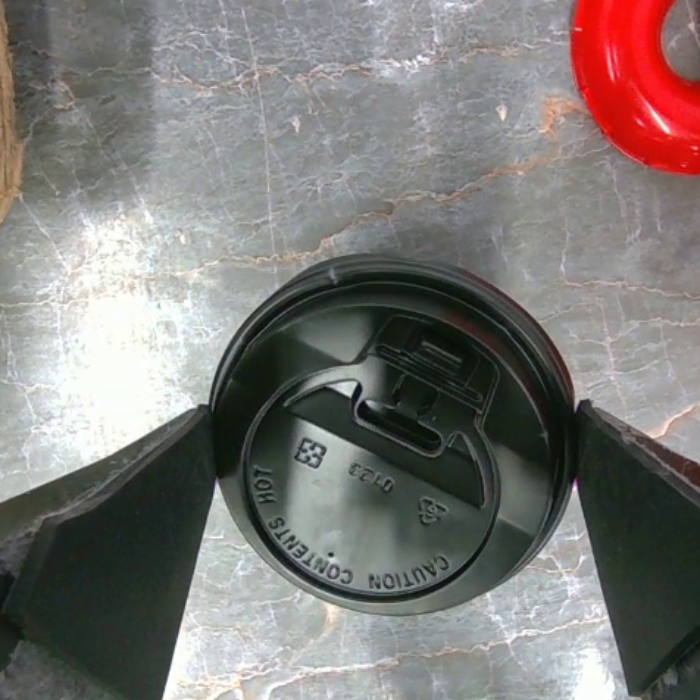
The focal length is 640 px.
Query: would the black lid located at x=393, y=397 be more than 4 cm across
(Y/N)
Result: Y
